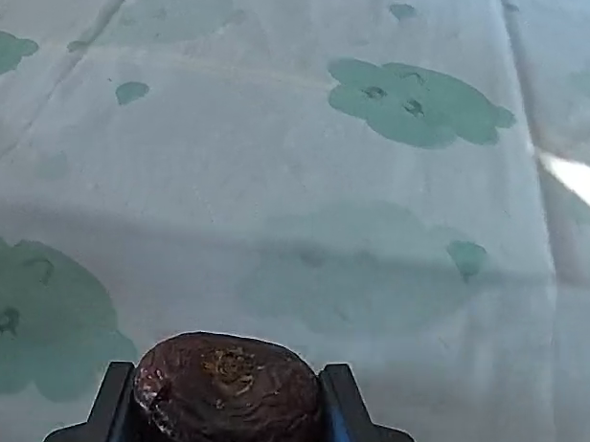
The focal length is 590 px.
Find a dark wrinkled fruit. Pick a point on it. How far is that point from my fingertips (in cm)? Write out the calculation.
Where the fingertips would meet: pixel (231, 392), depth ≈ 12.9 cm
Dark wrinkled fruit: pixel (229, 415), depth ≈ 10.0 cm
Forward = object depth - fingertip depth = 10.0 - 12.9 = -2.9 cm
Right of the fingertips ≈ -0.1 cm
Down from the fingertips ≈ -0.4 cm
Straight-line distance = sqrt(forward^2 + right^2 + down^2) = sqrt((-2.9)^2 + (-0.1)^2 + (-0.4)^2) = 2.9 cm
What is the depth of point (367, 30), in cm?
22.2
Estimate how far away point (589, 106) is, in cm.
18.8
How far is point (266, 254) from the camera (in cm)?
15.7
